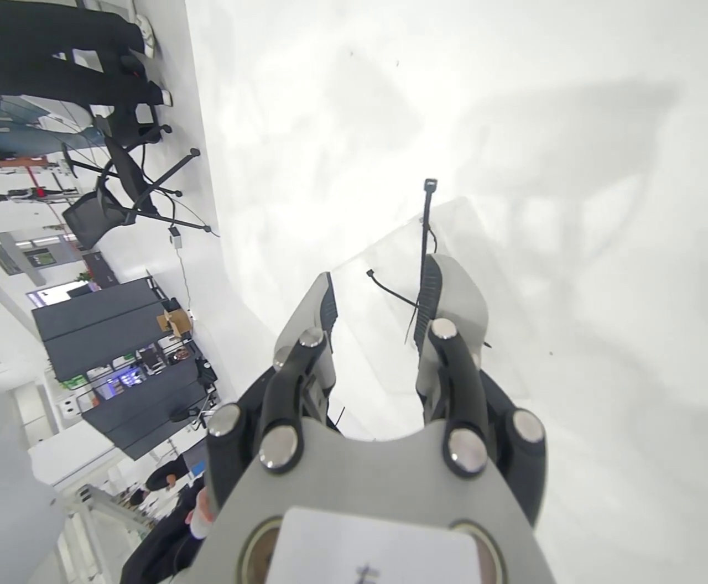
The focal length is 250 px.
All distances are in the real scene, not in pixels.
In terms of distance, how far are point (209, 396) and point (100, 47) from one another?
466.2cm

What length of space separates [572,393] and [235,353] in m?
3.482

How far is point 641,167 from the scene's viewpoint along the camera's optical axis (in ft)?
0.286

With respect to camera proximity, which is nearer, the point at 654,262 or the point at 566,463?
the point at 654,262

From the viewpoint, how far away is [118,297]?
3579mm

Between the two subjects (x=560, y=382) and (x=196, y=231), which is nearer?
(x=560, y=382)

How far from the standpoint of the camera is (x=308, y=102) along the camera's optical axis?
16.6cm

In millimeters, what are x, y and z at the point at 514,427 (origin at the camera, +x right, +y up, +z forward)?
(37, -42, 66)

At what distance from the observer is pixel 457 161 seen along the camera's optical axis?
0.123 meters

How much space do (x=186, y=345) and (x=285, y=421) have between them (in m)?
5.167

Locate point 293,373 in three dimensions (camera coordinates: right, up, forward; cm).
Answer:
(-2.5, -3.1, 7.6)

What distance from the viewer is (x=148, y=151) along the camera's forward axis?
7.469 ft

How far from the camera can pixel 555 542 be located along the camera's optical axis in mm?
168

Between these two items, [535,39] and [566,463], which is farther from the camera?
[566,463]

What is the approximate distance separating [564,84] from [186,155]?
2471 millimetres

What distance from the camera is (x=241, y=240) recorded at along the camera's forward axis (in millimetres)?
309

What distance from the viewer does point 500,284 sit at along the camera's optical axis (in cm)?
13.0
